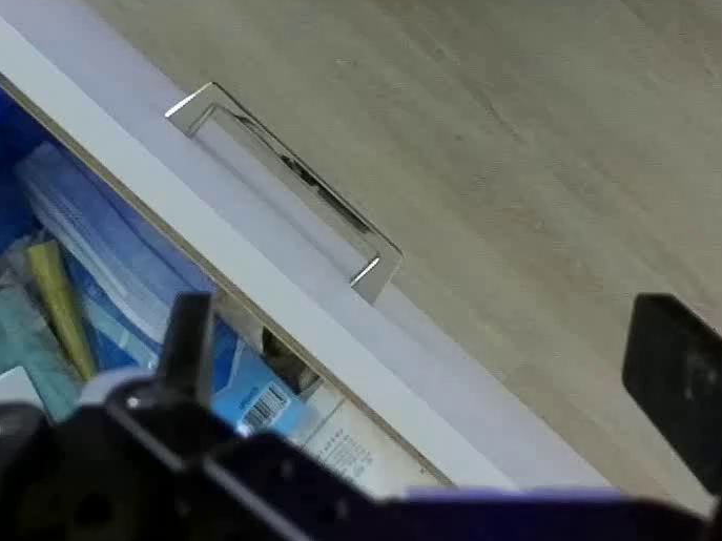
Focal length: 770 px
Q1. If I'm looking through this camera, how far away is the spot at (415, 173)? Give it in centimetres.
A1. 113.7 cm or so.

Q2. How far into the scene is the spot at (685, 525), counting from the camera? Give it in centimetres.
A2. Close to 9.6 cm.

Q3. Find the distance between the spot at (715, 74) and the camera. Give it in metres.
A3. Close to 1.097 m.

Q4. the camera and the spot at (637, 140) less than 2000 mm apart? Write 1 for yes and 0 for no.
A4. 1

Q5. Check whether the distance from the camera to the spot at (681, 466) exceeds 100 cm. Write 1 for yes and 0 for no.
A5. 1

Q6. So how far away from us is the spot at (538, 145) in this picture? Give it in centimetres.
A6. Depth: 112.5 cm.

